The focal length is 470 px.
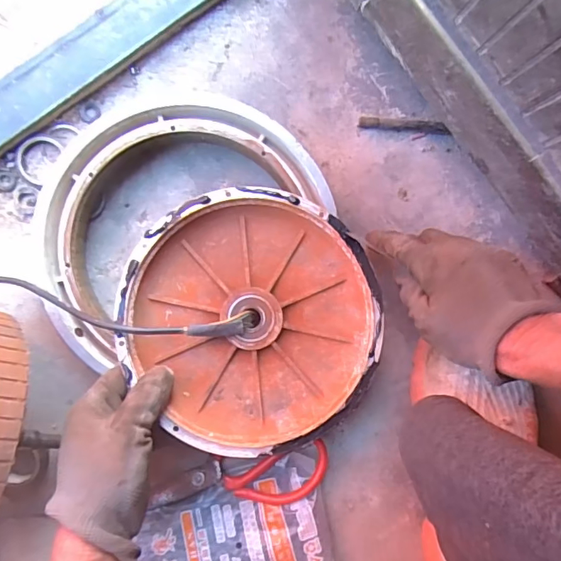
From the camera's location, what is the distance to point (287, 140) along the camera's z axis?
0.42 meters

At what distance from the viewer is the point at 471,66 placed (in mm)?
358

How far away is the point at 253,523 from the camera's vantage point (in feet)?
1.48

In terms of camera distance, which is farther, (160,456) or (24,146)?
(160,456)

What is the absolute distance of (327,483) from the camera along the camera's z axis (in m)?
0.47

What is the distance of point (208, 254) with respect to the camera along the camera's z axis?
1.352ft

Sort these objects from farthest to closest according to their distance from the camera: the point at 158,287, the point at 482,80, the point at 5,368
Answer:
1. the point at 158,287
2. the point at 482,80
3. the point at 5,368

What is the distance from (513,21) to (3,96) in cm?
40.7

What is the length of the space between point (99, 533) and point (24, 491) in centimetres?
18.3

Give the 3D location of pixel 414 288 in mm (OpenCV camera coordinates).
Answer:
(111, 7, 394)

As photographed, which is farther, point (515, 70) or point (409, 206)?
point (409, 206)

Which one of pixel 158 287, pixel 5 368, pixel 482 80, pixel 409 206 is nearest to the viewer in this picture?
pixel 5 368

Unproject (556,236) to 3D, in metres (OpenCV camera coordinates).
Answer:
(0.240, -0.038, 0.412)

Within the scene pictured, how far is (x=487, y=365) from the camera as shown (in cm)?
34.6

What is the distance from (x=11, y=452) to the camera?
31.2 cm

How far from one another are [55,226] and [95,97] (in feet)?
0.42

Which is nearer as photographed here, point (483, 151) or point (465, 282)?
point (465, 282)

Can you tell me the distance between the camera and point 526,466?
0.851ft

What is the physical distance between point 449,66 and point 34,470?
0.51m

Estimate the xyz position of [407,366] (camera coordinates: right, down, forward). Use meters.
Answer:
(0.127, 0.086, 0.476)

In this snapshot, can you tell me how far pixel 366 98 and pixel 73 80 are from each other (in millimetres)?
269

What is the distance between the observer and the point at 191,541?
44.4 cm

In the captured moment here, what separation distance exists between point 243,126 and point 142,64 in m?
0.12
